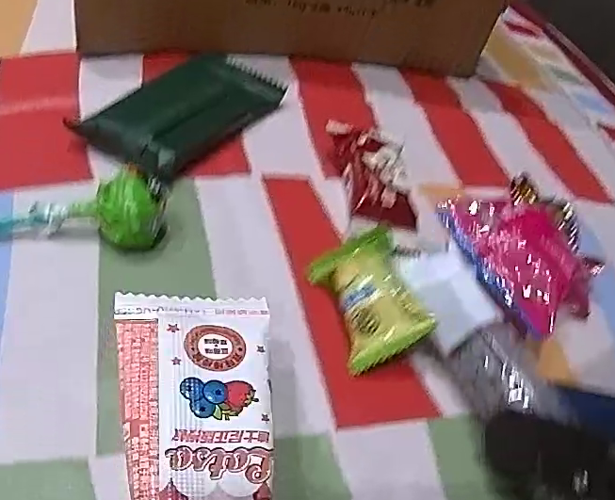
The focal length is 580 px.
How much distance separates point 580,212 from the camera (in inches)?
11.17

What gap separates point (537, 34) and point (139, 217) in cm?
44.4

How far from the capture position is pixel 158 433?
0.379 ft

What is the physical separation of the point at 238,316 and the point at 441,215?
0.311 ft

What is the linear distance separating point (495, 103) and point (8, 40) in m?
0.28

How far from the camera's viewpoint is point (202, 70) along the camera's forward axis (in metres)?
0.27

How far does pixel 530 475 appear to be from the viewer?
15.4cm

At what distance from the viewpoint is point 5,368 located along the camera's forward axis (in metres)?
0.15

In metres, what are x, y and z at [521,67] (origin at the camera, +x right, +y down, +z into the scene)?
(0.161, -0.143, 0.401)

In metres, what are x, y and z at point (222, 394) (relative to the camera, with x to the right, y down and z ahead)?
(-0.019, 0.032, 0.125)

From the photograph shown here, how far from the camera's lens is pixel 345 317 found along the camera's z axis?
0.627 feet

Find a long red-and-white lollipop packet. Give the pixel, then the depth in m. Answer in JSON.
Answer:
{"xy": [201, 477], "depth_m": 0.112}

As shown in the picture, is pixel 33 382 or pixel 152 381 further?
pixel 33 382

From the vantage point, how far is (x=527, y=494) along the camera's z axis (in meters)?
0.16

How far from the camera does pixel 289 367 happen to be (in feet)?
0.57

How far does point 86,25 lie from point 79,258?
5.60 inches

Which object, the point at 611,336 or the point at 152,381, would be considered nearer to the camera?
the point at 152,381
